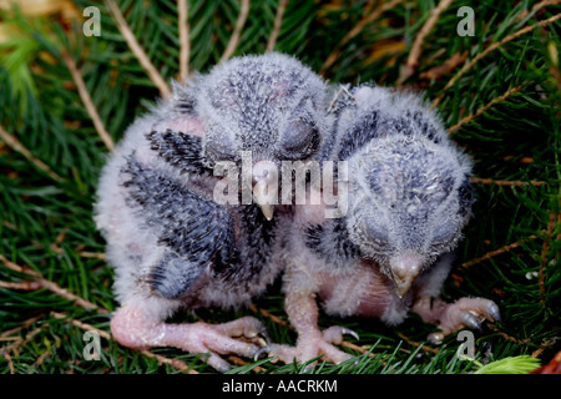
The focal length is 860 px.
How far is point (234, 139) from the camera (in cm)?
27.6
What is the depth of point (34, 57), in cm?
37.0
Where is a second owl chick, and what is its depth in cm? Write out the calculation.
Position in the image: (380, 226)
Opposite edges: (345, 358), (415, 96)
Apparent size = sqrt((415 - 345)^2 + (358 - 96)^2) = 271 px
Actual size: about 9.1 cm
Depth = focal length * actual size / apparent size = 860 * 9.1 / 271 = 28.9 cm
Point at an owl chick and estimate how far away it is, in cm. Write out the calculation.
Position in the image: (187, 211)
Opposite edges: (145, 348), (262, 56)
Apparent size = sqrt((262 - 145)^2 + (348 - 56)^2) = 315 px
Actual size: about 10.7 cm
Depth = focal length * actual size / apparent size = 860 * 10.7 / 315 = 29.2 cm
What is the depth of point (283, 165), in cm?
28.2
